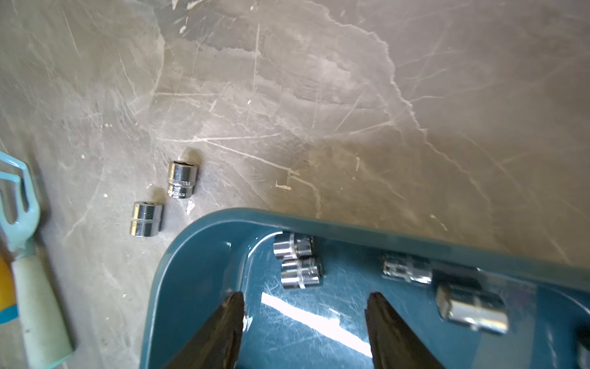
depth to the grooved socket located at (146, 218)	169 millimeters
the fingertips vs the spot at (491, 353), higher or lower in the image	higher
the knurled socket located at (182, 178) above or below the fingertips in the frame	above
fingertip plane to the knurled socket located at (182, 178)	83 millimeters
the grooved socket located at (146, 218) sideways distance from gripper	125 millimeters left
